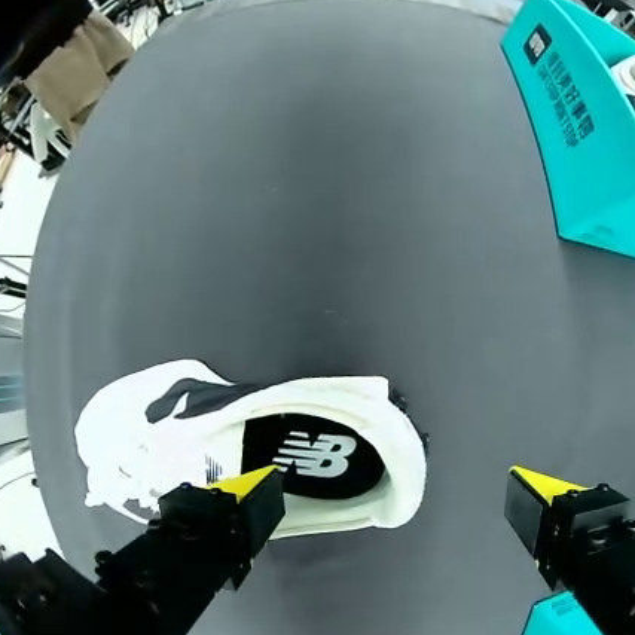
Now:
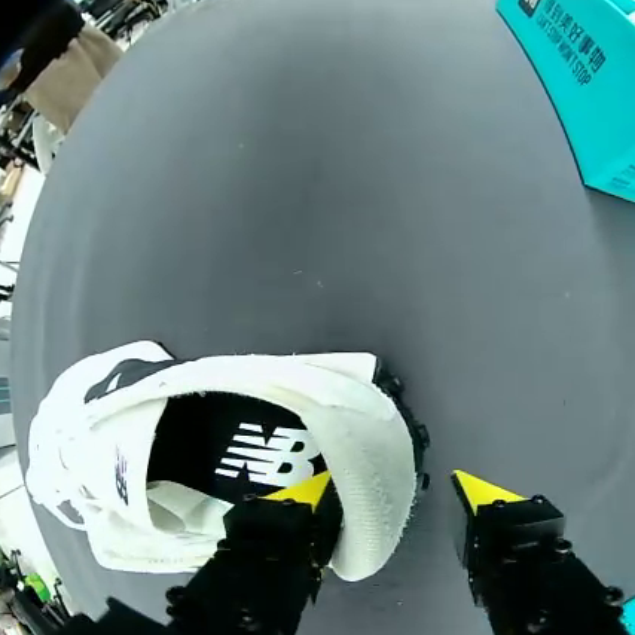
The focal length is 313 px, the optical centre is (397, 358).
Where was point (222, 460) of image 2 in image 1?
[274, 459]
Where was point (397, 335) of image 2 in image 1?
[399, 357]
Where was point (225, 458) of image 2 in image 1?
[276, 457]
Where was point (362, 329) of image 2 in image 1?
[370, 352]
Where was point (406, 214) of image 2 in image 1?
[412, 264]
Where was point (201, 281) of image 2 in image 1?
[239, 309]
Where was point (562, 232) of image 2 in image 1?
[536, 278]
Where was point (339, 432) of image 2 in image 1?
[389, 443]
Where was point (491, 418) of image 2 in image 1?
[470, 425]
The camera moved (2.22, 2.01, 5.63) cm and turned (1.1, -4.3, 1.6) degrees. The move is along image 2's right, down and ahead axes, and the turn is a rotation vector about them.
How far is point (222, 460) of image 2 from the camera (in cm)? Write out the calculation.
Same point in image 1: (274, 459)
Lens distortion: too large to triangulate
Depth ≈ 13.2 cm
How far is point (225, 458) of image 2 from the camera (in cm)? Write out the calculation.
Same point in image 1: (276, 457)
Lens distortion: too large to triangulate
Depth ≈ 13.2 cm
